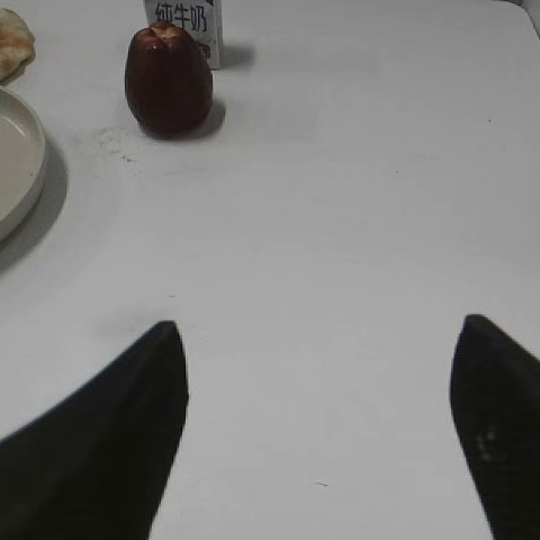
Robot, how far are your fingertips from the plate located at (5,129)?
17.3 in.

